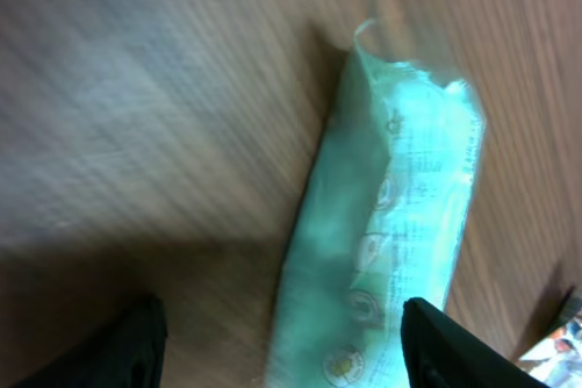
Question: The teal packet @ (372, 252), left of the hand or right of it? Use a full sentence.
Answer: To grasp the teal packet, the jaws have to slide right.

Question: Along the approach axis, how far is the teal packet ahead of the jaws (cm)? Use a full sentence.
Answer: The fingertips would draw level with the teal packet after a forward move of 1.9 cm.

